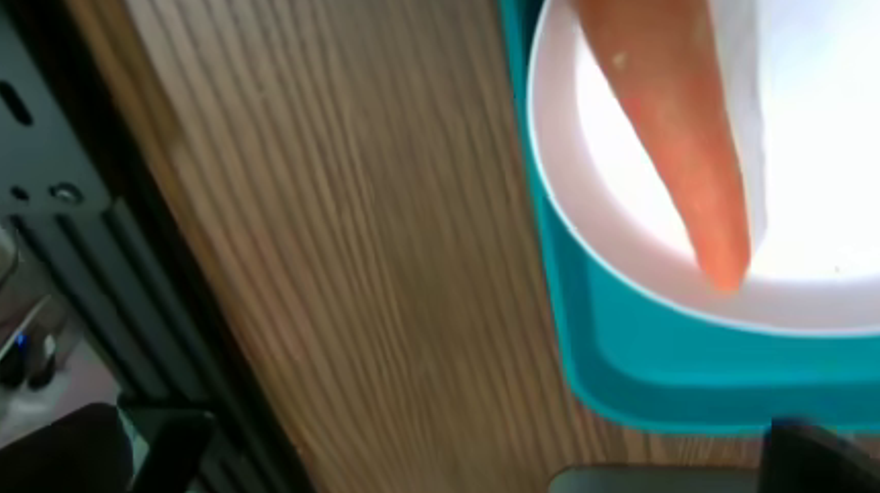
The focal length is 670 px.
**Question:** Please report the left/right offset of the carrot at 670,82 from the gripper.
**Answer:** 55 millimetres right

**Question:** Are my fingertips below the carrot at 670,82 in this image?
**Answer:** Yes

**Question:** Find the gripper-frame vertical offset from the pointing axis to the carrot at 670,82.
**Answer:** 28 millimetres up

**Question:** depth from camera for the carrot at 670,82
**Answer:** About 161 millimetres

